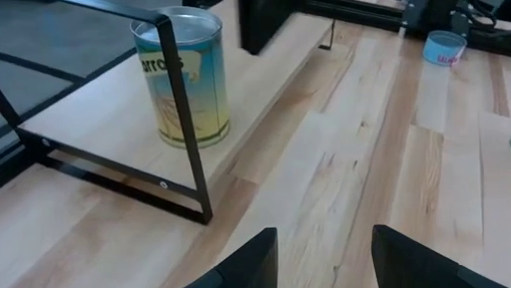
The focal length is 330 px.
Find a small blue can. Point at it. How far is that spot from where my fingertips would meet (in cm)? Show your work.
Where the fingertips would meet: at (325, 240), depth ≈ 11.0 cm
Small blue can: at (446, 44), depth ≈ 53.9 cm
Ahead = object depth − fingertip depth = 53.9 − 11.0 = 42.9 cm
Right of the fingertips ≈ 24.3 cm
Down from the fingertips ≈ -25.2 cm
Total distance = √(ahead² + right² + down²) = √(42.9² + 24.3² + (-25.2)²) = 55.4 cm
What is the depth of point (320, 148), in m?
0.383
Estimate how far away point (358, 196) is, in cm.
33.6
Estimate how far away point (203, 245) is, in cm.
28.5
